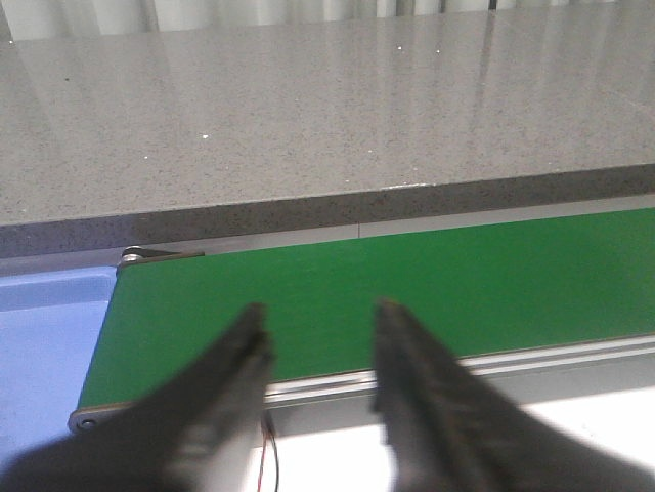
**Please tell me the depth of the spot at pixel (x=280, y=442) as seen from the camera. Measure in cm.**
39 cm.

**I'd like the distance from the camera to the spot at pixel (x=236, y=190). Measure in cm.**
51 cm.

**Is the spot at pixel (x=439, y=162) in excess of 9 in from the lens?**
Yep.

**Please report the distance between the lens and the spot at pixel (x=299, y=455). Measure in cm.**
39 cm.

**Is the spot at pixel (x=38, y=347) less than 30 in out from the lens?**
Yep.

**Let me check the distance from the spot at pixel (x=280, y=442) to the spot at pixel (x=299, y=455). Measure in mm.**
18 mm.

